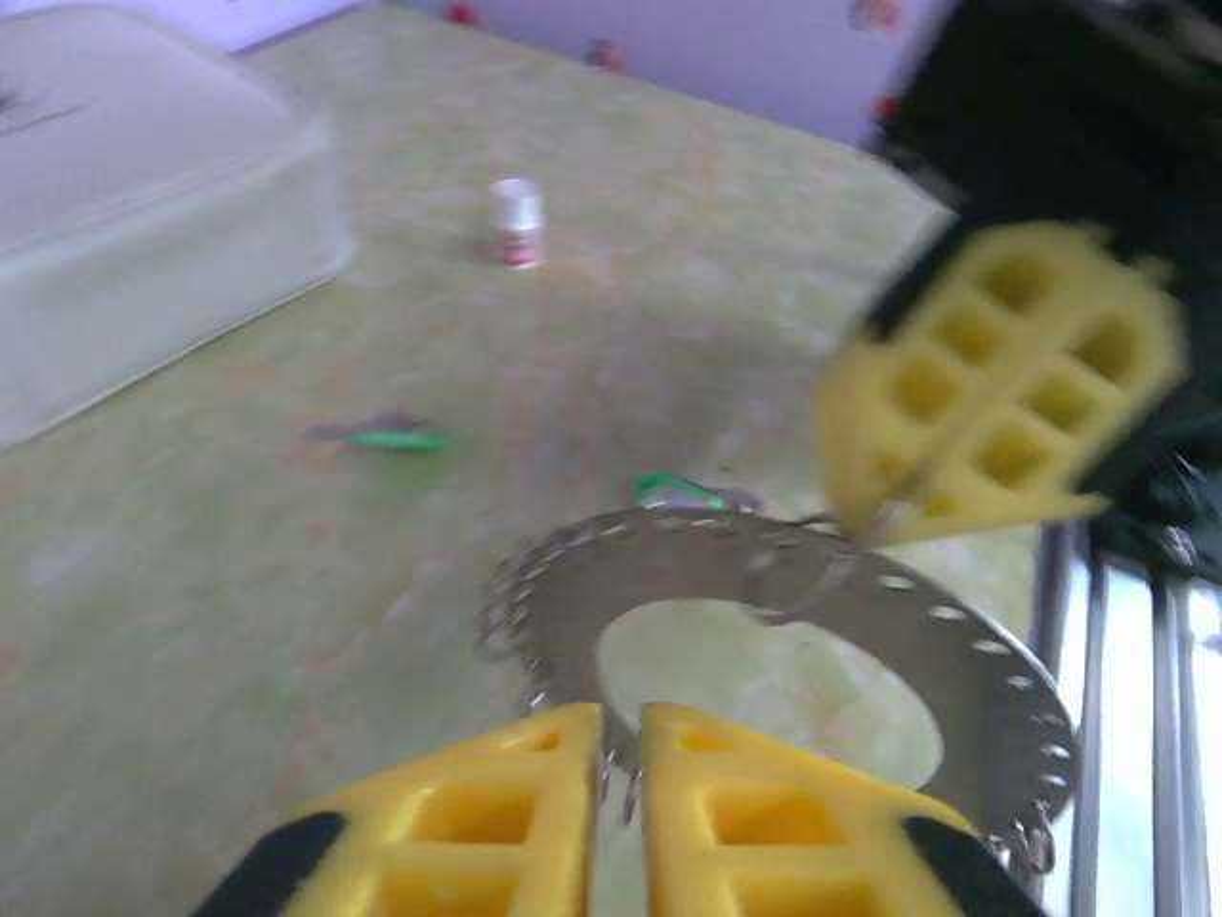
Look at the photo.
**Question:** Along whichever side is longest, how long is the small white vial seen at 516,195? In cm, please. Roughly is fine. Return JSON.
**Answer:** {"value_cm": 6}

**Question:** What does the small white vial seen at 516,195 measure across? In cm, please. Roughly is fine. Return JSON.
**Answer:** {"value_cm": 3}

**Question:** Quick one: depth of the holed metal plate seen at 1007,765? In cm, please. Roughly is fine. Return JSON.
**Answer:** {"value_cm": 16}

